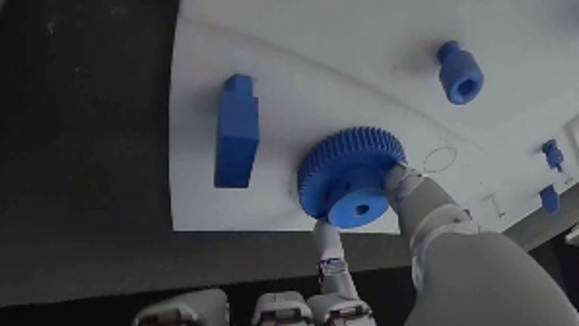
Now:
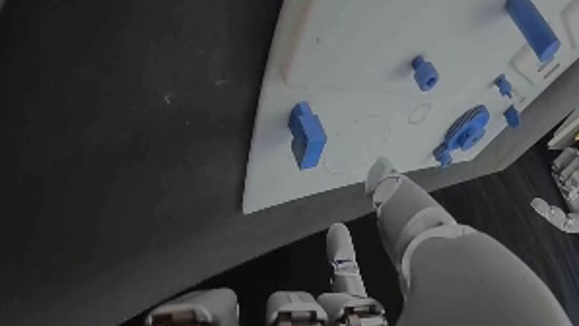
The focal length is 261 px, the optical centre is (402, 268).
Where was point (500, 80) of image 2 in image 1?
[549, 146]
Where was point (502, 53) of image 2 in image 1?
[560, 107]
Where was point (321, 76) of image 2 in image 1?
[254, 14]
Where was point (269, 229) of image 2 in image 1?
[220, 258]
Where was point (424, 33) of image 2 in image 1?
out of view
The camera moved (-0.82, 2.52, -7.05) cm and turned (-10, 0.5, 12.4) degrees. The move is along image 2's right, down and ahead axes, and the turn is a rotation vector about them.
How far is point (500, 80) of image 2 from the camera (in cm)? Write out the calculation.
In image 1: (549, 146)
Lens distortion: too large to triangulate
Estimated depth ≈ 23.0 cm
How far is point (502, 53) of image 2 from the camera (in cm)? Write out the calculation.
In image 1: (560, 107)
Lens distortion: too large to triangulate
Estimated depth ≈ 19.2 cm
